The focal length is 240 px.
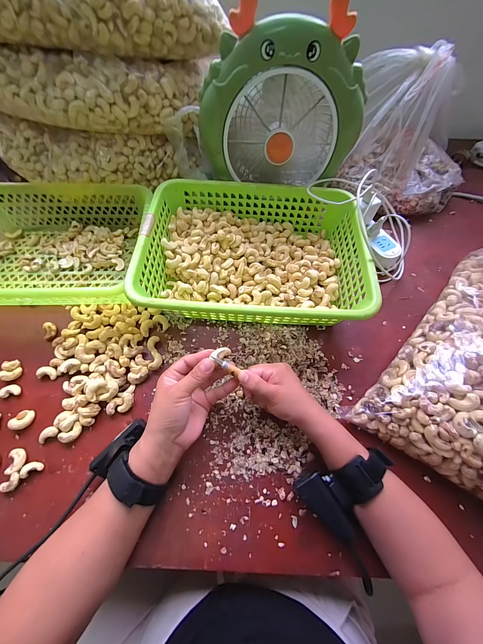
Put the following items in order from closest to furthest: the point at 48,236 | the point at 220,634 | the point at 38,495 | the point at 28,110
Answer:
the point at 220,634 → the point at 38,495 → the point at 28,110 → the point at 48,236

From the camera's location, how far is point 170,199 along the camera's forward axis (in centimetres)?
43.8

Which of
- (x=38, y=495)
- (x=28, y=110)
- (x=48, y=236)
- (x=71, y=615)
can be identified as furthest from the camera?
(x=48, y=236)

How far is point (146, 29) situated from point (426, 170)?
555mm

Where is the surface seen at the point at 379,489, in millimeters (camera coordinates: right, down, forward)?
(142, 173, 250)

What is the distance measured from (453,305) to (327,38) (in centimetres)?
40.8

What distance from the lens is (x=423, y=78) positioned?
0.432m

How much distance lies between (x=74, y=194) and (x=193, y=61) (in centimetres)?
31.1

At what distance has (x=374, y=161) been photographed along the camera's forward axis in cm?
51.4

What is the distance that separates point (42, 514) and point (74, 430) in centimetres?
9.0

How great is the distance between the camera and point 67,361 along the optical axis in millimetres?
353

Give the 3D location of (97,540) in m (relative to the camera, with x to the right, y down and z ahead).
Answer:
(-0.134, 0.204, 0.227)

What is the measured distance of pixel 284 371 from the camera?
298mm

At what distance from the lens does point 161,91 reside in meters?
0.389

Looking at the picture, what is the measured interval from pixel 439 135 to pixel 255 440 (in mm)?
725

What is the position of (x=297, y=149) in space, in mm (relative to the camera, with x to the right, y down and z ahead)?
(115, -352, 496)

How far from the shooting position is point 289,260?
0.458 metres

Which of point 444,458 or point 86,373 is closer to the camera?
point 444,458

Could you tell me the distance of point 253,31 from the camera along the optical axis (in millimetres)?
319

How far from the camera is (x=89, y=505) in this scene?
0.818 feet

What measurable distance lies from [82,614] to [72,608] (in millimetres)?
16

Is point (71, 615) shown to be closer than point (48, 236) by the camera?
Yes

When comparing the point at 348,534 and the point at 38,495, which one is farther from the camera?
the point at 38,495
